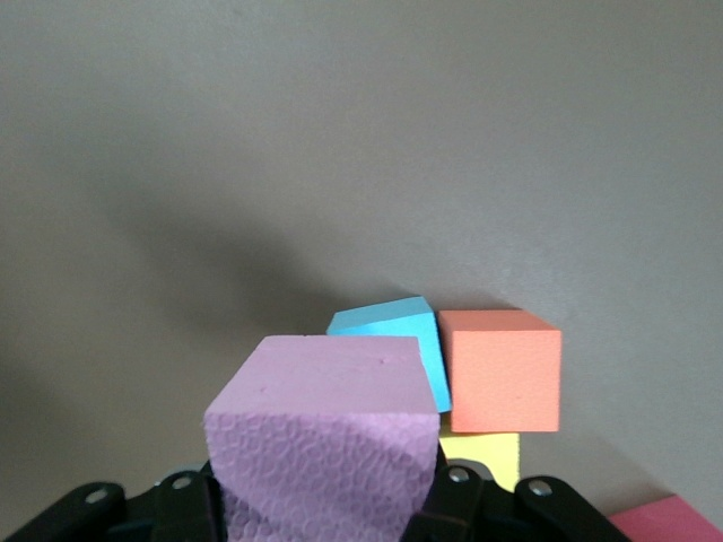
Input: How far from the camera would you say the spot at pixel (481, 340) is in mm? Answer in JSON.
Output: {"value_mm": 240}
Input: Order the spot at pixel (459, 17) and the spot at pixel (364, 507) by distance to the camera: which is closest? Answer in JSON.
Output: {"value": "spot at pixel (364, 507)"}
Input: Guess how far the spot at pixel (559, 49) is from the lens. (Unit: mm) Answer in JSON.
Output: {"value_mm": 281}
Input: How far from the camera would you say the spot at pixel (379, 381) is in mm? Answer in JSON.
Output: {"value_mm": 131}
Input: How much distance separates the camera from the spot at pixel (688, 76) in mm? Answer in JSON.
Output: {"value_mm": 281}
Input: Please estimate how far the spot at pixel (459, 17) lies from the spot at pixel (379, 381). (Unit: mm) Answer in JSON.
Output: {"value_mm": 254}
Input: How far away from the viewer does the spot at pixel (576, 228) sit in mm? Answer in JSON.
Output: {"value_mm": 292}
